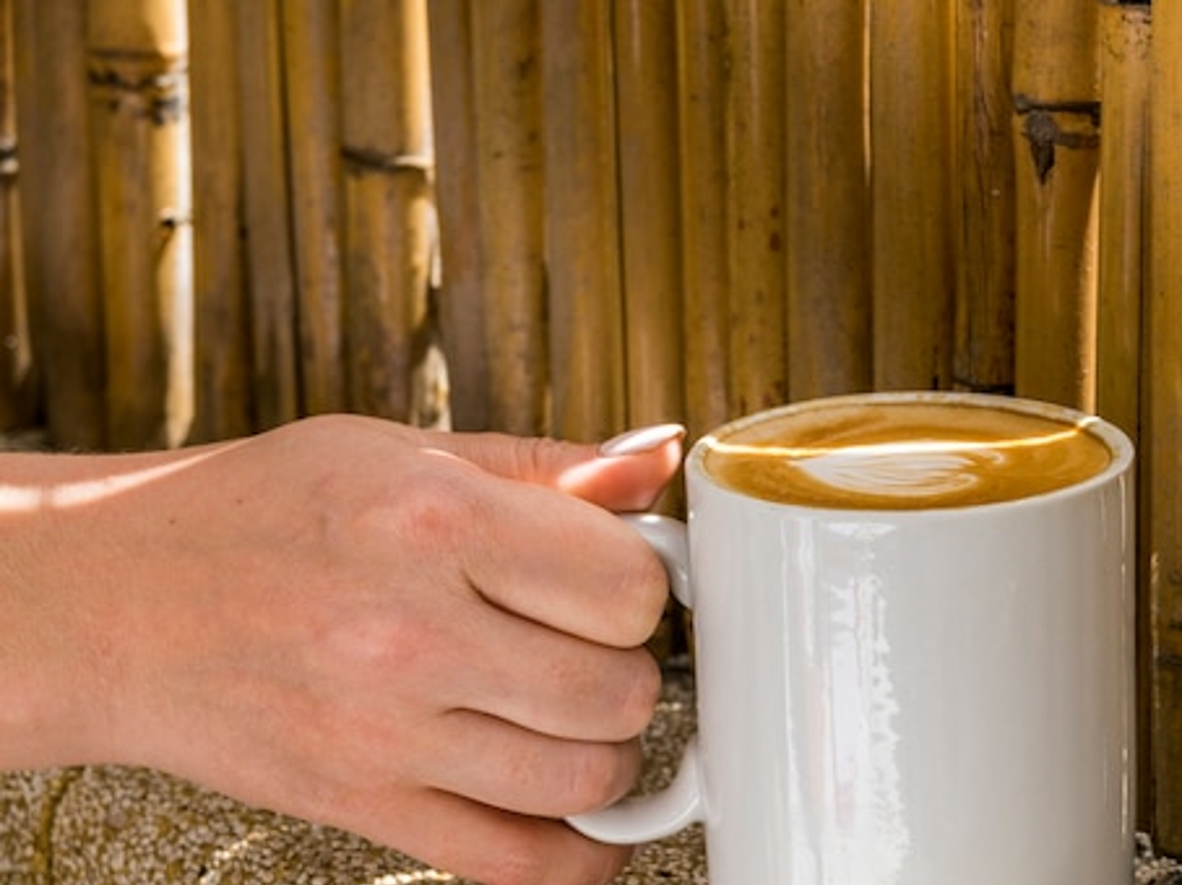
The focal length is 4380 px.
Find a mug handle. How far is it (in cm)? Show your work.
Location: (688, 771)
Edge pixels: (644, 842), (673, 519)
Apparent size = sqrt((673 - 644)^2 + (842 - 519)^2) = 324 px
True size ≈ 6.1 cm
Depth = focal length * true size / apparent size = 4380 * 6.1 / 324 = 82.5 cm
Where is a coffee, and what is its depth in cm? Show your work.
Location: (904, 454)
Edge pixels: (701, 454), (1107, 449)
Apparent size = sqrt((1107 - 701)^2 + (454 - 449)^2) = 406 px
True size ≈ 7.5 cm
Depth = focal length * true size / apparent size = 4380 * 7.5 / 406 = 80.9 cm
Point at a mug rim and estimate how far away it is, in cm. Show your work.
Location: (930, 394)
Edge pixels: (686, 456), (1128, 446)
Apparent size = sqrt((1128 - 686)^2 + (456 - 446)^2) = 442 px
True size ≈ 8.2 cm
Depth = focal length * true size / apparent size = 4380 * 8.2 / 442 = 81.3 cm
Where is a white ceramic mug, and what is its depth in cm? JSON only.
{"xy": [907, 737], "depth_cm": 78.1}
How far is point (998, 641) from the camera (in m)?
0.779
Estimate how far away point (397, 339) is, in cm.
102.0
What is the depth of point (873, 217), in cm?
89.5
